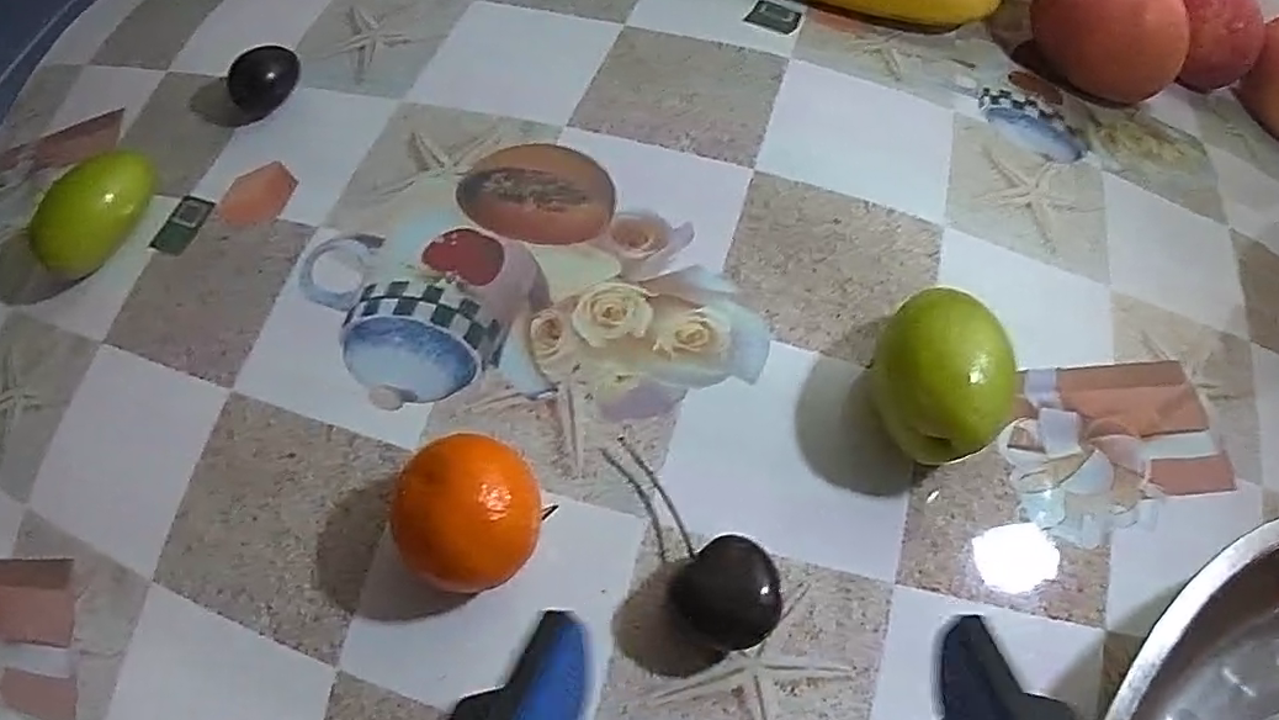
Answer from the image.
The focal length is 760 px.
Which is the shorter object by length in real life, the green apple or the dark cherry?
dark cherry
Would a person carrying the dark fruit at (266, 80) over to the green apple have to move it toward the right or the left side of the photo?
right
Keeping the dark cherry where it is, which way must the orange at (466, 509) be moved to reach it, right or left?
right
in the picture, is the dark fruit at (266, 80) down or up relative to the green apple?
up
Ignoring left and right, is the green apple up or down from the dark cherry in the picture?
up
